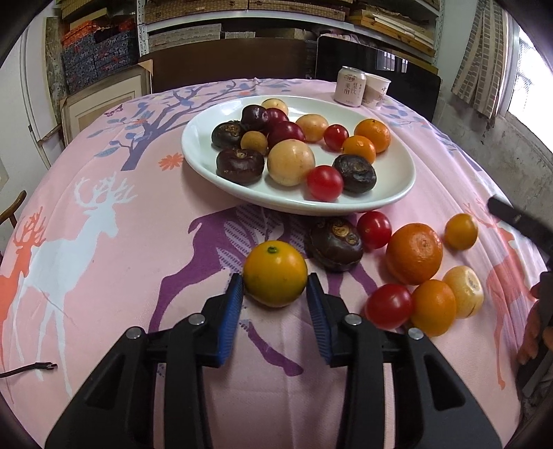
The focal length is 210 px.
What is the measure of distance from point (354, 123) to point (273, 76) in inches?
36.75

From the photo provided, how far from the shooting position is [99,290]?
4.47 inches

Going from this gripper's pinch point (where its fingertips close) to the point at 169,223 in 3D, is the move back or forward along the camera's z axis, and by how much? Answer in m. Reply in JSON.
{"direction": "forward", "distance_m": 0.031}

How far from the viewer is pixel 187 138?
0.182 meters

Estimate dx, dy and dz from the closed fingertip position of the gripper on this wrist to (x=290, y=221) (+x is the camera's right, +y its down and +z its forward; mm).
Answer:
(14, -39, 39)

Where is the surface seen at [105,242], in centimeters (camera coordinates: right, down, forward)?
(-14.4, 1.3, 14.1)

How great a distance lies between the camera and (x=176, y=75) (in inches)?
31.31

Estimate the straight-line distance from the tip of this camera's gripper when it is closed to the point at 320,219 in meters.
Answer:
0.057

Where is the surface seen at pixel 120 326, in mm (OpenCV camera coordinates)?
(-100, 65, 102)

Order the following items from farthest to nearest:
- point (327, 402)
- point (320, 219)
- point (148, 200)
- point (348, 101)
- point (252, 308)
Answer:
point (348, 101) → point (148, 200) → point (320, 219) → point (252, 308) → point (327, 402)

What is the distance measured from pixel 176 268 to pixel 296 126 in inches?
6.59

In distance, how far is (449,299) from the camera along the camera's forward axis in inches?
3.71

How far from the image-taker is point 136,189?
185mm

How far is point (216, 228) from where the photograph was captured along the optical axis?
0.529 feet

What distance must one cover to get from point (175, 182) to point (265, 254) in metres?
0.138

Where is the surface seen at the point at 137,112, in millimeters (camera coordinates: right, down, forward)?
(-293, -248, 339)

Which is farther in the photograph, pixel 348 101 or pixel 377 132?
pixel 348 101

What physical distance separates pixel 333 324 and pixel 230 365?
0.066m

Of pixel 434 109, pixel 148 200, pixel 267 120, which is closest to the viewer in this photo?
pixel 148 200

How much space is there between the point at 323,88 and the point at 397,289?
558 millimetres

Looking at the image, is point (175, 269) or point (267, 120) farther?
point (267, 120)

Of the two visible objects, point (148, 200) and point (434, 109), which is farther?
point (434, 109)

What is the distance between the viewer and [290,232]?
0.534ft

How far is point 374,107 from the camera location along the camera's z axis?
1.335 feet

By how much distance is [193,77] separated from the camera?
83.1 centimetres

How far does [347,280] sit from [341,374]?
2.55 inches

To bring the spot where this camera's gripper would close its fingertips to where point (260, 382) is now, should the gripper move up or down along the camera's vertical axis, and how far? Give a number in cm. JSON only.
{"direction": "down", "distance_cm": 5.0}
